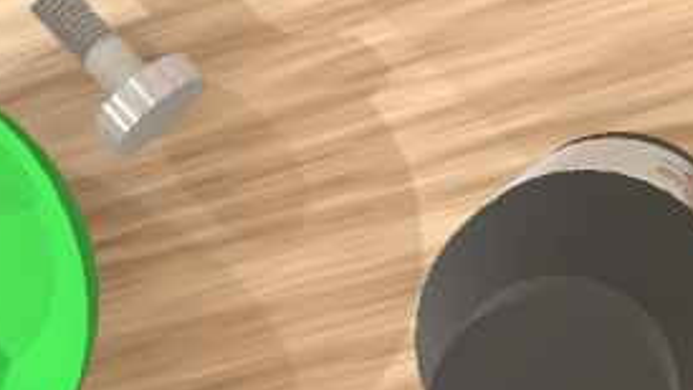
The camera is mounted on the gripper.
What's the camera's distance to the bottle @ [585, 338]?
13.8 centimetres

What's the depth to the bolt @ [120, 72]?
25.2 centimetres

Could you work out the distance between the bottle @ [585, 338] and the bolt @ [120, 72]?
14.2 centimetres

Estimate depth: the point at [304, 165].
26.1 centimetres

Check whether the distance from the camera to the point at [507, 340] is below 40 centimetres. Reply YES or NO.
YES

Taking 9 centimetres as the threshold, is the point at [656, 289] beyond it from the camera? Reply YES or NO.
YES

